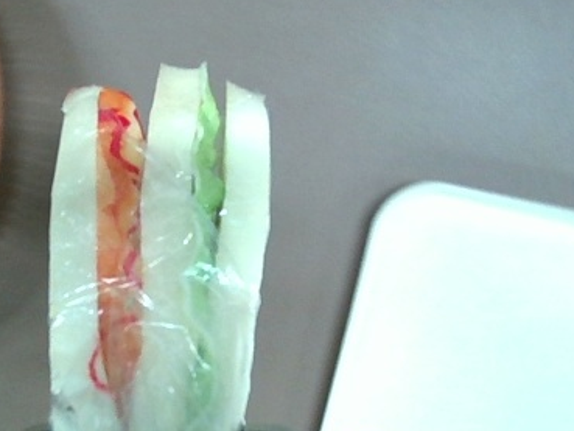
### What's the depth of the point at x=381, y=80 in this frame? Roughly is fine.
Roughly 35 centimeters.

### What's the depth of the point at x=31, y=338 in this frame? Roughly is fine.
Roughly 37 centimeters.

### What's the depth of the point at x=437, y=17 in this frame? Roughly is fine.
Roughly 34 centimeters.

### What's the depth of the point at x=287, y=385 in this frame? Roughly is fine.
Roughly 37 centimeters.

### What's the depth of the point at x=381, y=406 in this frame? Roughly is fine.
Roughly 37 centimeters.

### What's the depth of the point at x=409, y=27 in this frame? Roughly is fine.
Roughly 34 centimeters.

